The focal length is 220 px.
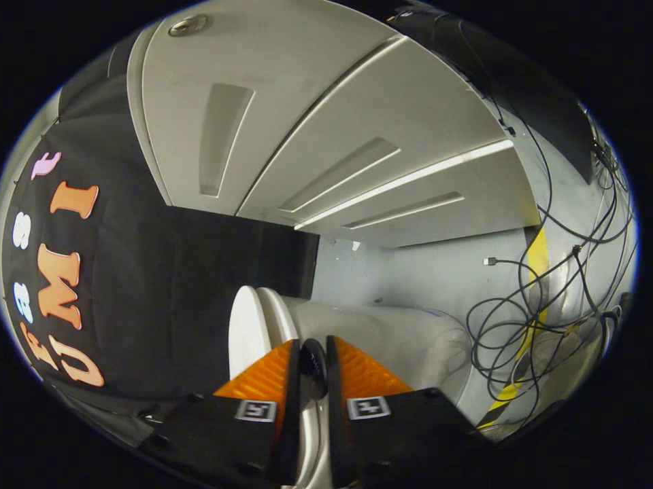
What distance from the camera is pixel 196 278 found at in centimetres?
97.9

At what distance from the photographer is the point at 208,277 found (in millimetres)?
1028

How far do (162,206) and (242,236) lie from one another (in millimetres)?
496

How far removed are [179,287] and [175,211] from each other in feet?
1.463

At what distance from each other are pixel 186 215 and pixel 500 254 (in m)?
1.214

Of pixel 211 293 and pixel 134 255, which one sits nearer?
pixel 134 255

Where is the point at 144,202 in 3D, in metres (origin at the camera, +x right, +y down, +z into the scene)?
(-0.876, -0.241, 0.766)

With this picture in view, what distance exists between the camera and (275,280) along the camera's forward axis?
126.1 centimetres

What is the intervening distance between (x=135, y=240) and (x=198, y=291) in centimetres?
46.0

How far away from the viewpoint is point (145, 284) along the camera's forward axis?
0.775 m

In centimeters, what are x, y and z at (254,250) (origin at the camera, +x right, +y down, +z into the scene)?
(-41.6, 4.2, 121.7)

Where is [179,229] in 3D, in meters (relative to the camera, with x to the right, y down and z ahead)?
(-0.727, -0.092, 0.913)

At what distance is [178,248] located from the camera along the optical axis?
0.912 meters

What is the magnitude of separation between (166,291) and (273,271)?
639mm

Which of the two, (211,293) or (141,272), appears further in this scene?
(211,293)

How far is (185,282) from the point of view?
93.4 centimetres

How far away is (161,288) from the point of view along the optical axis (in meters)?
0.839

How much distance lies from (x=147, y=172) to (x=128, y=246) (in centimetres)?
43.4

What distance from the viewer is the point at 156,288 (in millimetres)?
820

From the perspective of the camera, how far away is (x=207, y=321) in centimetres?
101.1
